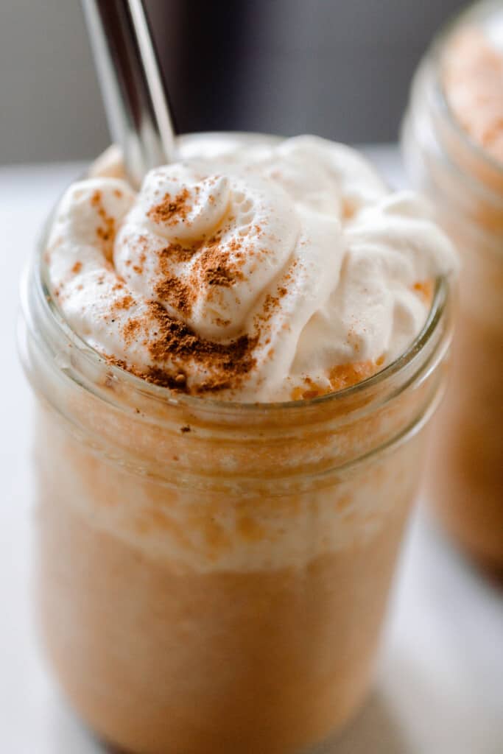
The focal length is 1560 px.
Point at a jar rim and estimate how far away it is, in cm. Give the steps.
Position in the image: (196, 400)
Endpoints: (30, 328), (404, 370)
Span in the image = √((404 - 30)² + (370 - 328)²) = 376 px
Real span ≈ 6.4 cm
Distance = focal length · real span / span in the image = 1560 · 6.4 / 376 = 26.6 cm
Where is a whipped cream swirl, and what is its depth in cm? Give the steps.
Position in the image: (247, 269)
Endpoints: (48, 265), (452, 269)
Span in the image = √((452 - 48)² + (269 - 265)²) = 404 px
Real span ≈ 6.9 cm
Distance = focal length · real span / span in the image = 1560 · 6.9 / 404 = 26.6 cm
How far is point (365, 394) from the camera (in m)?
0.260
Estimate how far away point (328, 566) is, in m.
0.279
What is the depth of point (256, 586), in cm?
27.5
